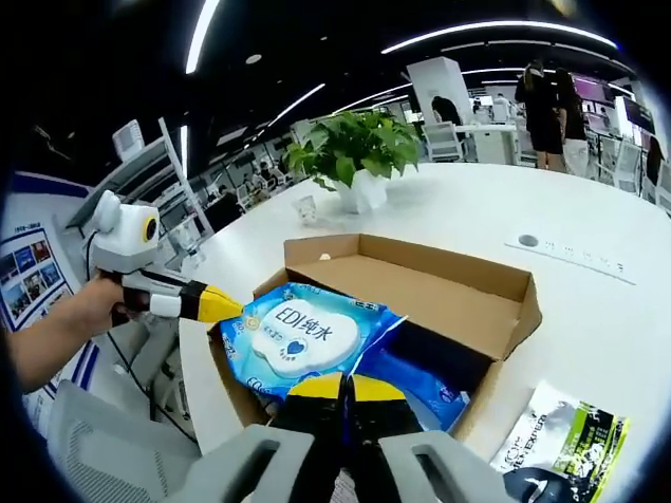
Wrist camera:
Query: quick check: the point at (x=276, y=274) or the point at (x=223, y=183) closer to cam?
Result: Between the point at (x=276, y=274) and the point at (x=223, y=183), the one closer to the camera is the point at (x=276, y=274).
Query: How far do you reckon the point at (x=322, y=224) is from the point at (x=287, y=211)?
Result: The 3D distance between the point at (x=322, y=224) and the point at (x=287, y=211) comes to 40.8 cm.
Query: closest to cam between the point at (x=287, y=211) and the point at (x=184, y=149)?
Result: Between the point at (x=287, y=211) and the point at (x=184, y=149), the lens is nearest to the point at (x=287, y=211).
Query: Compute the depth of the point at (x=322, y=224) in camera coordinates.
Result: The distance between the lens and the point at (x=322, y=224) is 69.2 cm.
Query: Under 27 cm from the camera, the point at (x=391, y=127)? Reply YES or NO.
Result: NO.
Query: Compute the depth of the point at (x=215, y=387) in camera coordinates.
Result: In this image, the depth of the point at (x=215, y=387) is roughly 27.4 cm.
